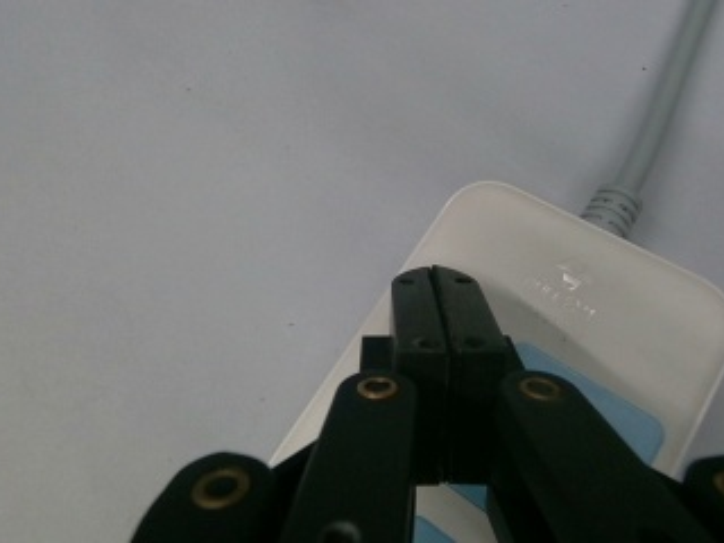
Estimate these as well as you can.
Work out how far the spot at <559, 286> is from the camera's viewpoint.
=> 106mm
whether the spot at <544, 136> is farther from the viewer than the spot at <485, 265>
Return a boolean.
=> true
What distance separates the spot at <363, 302> from the camera?
=> 144mm
